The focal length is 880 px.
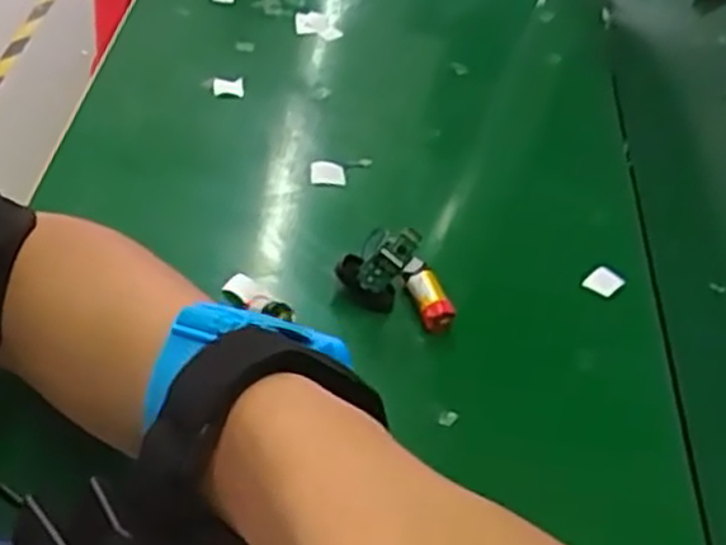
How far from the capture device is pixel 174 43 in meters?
0.589

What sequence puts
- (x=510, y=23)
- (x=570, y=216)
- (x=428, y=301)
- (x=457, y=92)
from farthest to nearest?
(x=510, y=23) → (x=457, y=92) → (x=570, y=216) → (x=428, y=301)

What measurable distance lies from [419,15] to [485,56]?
55 millimetres

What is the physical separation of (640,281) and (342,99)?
0.687 ft

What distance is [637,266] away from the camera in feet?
1.644

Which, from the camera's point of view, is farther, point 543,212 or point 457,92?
point 457,92

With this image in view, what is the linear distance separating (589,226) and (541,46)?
18.1 centimetres

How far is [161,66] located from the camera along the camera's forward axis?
0.567 meters

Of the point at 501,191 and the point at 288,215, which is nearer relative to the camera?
the point at 288,215

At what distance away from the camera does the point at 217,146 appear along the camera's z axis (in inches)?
20.73

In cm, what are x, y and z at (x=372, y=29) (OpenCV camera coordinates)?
(0.6, -17.3, 62.5)

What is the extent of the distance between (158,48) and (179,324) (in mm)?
397

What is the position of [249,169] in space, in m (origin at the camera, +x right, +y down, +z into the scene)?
(-0.067, -0.061, 0.513)

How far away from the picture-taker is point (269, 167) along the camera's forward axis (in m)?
0.509

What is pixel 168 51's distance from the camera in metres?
0.581

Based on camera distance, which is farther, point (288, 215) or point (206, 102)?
point (206, 102)

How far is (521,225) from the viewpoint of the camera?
524mm

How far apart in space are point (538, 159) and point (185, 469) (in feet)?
1.342

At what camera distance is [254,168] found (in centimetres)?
51.3

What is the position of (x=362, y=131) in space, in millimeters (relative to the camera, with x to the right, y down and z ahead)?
(-1, -86, 540)

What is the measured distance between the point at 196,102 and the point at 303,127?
7.3 centimetres

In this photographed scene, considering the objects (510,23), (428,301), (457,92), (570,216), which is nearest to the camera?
(428,301)

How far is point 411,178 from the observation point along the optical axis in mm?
532
